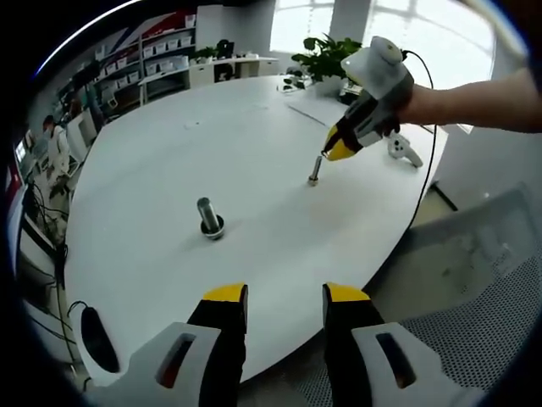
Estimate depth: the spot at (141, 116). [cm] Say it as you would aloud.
fifty-seven centimetres
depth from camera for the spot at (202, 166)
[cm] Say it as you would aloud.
thirty-five centimetres
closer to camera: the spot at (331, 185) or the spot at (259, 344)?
the spot at (259, 344)
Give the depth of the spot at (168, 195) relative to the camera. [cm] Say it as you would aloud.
thirty centimetres
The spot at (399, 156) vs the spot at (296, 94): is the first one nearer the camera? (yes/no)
yes
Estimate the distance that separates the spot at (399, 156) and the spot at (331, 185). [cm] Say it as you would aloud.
thirty-one centimetres
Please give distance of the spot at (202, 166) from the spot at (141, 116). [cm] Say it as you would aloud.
sixty-three centimetres
